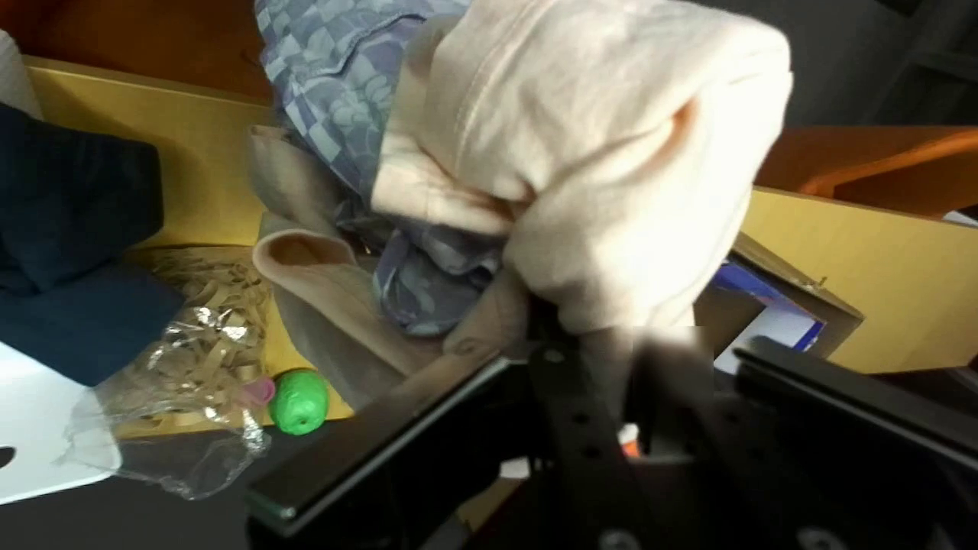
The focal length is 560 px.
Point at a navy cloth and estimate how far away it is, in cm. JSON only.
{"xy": [86, 306], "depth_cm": 41.4}
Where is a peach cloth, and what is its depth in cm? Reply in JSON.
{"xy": [589, 109], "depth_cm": 12.5}
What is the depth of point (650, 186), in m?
0.124
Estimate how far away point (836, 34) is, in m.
1.697
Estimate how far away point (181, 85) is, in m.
0.517
